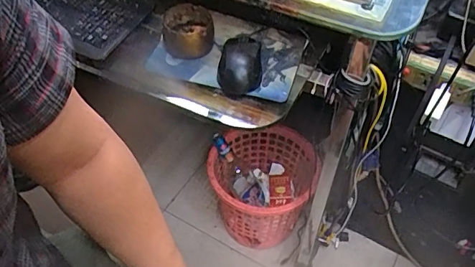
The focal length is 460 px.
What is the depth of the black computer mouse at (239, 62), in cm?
66.9
